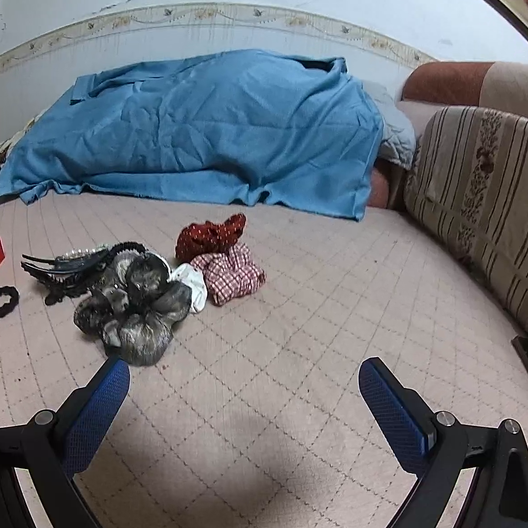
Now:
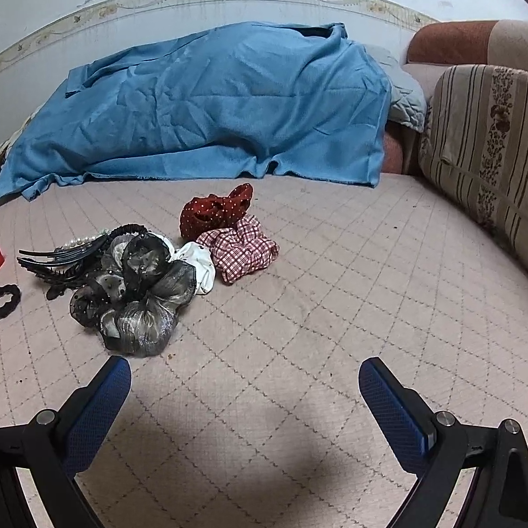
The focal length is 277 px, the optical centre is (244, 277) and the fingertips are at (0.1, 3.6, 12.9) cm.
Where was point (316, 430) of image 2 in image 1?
[293, 438]
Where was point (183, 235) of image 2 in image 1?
[178, 256]
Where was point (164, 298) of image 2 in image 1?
[162, 314]
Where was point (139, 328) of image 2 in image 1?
[138, 339]
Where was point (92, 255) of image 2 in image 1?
[93, 267]
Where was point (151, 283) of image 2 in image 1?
[152, 300]
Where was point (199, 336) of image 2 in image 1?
[191, 351]
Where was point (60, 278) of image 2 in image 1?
[60, 286]
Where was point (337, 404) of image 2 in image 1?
[313, 416]
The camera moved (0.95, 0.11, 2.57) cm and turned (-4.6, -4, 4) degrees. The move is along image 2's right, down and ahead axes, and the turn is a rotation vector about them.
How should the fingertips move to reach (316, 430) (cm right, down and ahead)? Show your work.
Match in image 1: (293, 438)
Lens distortion: too large to triangulate
Estimated depth ≈ 15.1 cm
Right of the camera ≈ 4.5 cm
Down from the camera ≈ 9.6 cm
Offset = (right, down, depth) - fingertips = (4.5, 9.6, 15.1) - (0.1, 3.6, 12.9) = (4.4, 6.0, 2.2) cm
Would the fingertips close on that exact spot? no
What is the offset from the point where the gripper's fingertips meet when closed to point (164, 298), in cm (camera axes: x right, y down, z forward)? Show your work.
Match in image 1: (162, 314)
Lens distortion: small
Without the rotation = (162, 314) rotated by (4.6, 4, -4) degrees = (185, 296)
Parallax in x = 185 - 164 = 21 px
Pixels from centre = 185 - 244 = -59 px
Depth = (focal length · move right - pixels from centre · move ahead) / parallax = (277 · 0.95 - (-59) · 2.57) / 21 = (263.15 - (-151.63)) / 21 = 414.78 / 21 = 19.8 cm
Right of the camera ≈ -6.0 cm
Down from the camera ≈ 1.5 cm
Offset = (right, down, depth) - fingertips = (-6.0, 1.5, 19.8) - (0.1, 3.6, 12.9) = (-6.1, -2.1, 6.9) cm
Would the fingertips close on that exact spot? no
